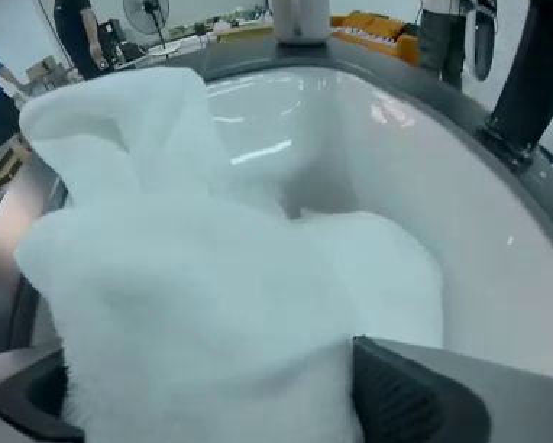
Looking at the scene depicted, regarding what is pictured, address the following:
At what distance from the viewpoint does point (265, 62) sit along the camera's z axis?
0.241m

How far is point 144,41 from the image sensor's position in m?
2.493

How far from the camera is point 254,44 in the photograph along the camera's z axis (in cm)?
30.1

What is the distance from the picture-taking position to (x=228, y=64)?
239 millimetres

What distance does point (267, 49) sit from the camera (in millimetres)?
273
